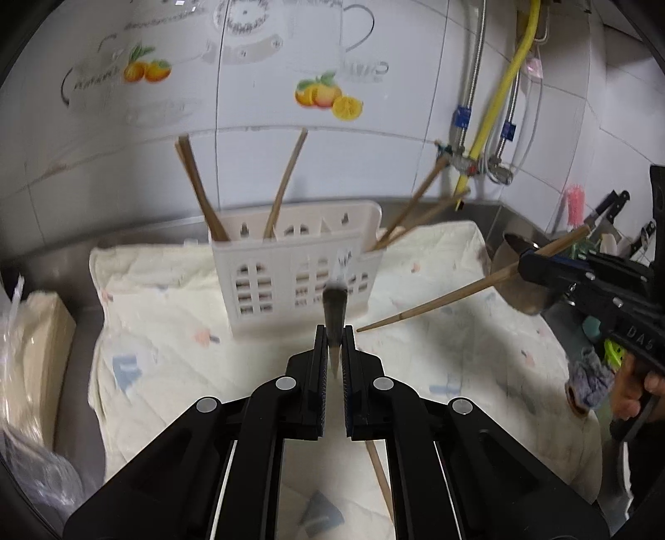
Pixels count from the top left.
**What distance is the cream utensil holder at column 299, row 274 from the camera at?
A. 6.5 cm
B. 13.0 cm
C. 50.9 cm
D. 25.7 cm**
D.

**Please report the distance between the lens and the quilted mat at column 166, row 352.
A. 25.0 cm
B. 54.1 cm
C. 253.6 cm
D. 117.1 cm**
A.

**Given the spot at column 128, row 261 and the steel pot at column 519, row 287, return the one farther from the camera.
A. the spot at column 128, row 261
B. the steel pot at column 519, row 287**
B.

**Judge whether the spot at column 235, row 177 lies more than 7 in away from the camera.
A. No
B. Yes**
B.

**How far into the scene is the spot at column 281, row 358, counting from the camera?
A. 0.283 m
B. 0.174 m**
A.

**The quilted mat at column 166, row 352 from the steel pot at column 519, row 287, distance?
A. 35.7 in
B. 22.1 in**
B.

